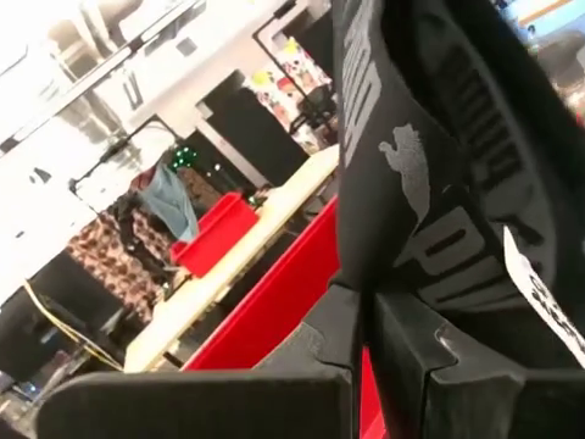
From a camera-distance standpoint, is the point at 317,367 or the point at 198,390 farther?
the point at 317,367

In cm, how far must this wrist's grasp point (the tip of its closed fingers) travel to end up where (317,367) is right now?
5.2

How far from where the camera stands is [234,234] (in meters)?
2.275

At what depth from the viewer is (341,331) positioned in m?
0.070

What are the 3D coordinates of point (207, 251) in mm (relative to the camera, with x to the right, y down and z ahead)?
(-465, 180, 2246)

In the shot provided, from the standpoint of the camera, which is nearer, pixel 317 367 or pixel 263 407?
pixel 263 407

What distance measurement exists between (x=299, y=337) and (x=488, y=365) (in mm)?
31

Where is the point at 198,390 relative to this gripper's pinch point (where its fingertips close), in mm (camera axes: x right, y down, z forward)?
(-28, -5, -72)

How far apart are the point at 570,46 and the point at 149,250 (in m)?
2.684

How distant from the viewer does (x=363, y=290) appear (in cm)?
9.3

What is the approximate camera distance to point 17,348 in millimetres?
2540

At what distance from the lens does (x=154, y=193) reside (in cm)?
266.9

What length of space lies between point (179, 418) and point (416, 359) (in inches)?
1.50

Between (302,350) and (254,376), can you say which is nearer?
(254,376)

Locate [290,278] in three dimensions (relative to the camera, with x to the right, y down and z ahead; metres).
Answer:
(-0.001, 0.087, 0.582)

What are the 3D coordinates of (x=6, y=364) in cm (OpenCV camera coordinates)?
(-173.1, 88.0, 253.0)

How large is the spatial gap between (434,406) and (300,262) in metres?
0.532

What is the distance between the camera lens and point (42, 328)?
2.552m

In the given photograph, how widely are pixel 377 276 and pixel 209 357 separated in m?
0.504

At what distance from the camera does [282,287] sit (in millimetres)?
579

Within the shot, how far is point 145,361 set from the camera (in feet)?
6.167

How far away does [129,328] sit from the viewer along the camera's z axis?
8.303ft

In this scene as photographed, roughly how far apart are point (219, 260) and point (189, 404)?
7.426 feet
